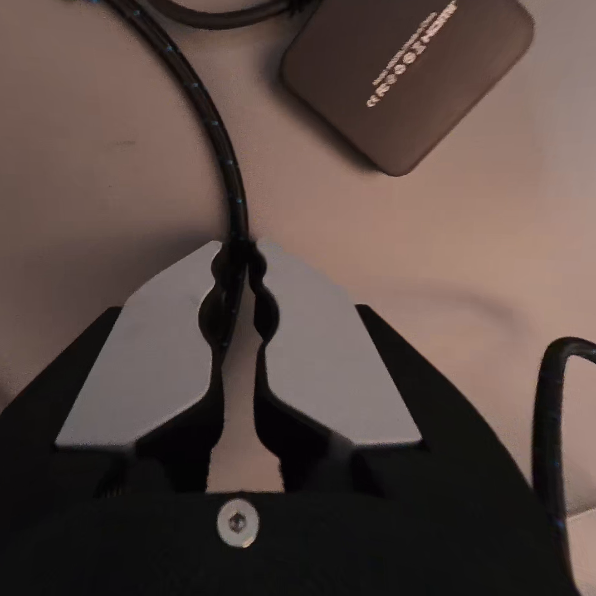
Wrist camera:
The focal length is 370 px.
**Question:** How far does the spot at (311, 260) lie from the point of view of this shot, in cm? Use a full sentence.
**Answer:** The spot at (311, 260) appears at a camera distance of 15.2 centimetres.

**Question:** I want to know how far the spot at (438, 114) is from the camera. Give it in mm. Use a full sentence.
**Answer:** The estimated depth of the spot at (438, 114) from the camera is 126 millimetres.

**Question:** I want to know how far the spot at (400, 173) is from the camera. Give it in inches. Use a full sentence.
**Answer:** The depth of the spot at (400, 173) is 5.3 inches.

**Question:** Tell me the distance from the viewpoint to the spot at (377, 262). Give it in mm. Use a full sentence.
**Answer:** The spot at (377, 262) has a depth from the camera of 158 millimetres.

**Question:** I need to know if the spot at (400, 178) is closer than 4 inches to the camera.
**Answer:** No

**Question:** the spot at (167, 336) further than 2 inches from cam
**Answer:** Yes

